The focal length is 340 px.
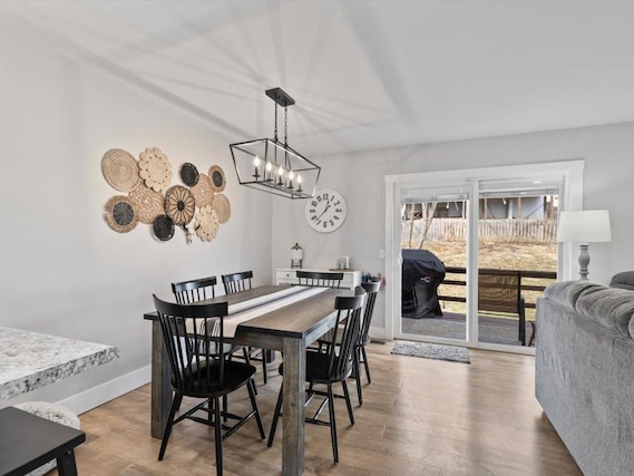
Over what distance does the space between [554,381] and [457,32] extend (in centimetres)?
224

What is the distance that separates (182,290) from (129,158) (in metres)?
1.20

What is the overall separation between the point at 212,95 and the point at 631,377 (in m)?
3.14

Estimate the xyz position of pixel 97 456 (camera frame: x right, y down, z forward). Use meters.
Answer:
(-1.27, 1.27, 1.91)

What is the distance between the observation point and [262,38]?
6.80 feet

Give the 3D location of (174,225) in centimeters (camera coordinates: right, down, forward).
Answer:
(-137, -12, 320)

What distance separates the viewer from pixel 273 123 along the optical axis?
352 cm

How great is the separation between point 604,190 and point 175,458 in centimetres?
449

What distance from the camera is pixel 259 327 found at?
6.20 ft

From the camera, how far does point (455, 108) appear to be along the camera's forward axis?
318 centimetres

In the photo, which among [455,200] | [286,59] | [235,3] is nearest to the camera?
[235,3]

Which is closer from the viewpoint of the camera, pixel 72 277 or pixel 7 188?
pixel 7 188

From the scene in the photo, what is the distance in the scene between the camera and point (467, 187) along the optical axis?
414 cm

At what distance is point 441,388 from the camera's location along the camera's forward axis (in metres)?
2.95

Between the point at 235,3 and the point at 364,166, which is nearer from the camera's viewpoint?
the point at 235,3

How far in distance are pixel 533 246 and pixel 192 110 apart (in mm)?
3952

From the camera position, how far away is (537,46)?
220 cm

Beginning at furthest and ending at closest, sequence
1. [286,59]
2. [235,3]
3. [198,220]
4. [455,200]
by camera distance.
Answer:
[455,200]
[198,220]
[286,59]
[235,3]

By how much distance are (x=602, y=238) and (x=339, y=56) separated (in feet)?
9.61

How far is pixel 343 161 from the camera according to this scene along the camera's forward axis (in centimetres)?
469

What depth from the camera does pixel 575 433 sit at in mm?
1846

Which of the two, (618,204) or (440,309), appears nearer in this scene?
(618,204)

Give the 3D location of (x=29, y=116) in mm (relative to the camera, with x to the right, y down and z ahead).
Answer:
(-1860, -784, 2116)
